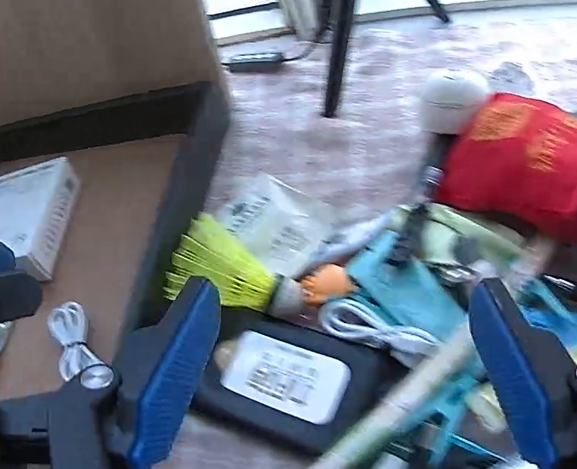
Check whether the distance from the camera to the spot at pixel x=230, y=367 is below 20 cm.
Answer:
no
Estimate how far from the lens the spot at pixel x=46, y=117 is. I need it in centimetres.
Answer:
~45.7 cm
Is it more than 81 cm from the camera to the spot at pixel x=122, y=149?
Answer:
no
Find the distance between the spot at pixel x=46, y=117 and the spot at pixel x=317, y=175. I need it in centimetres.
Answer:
~31.9 cm
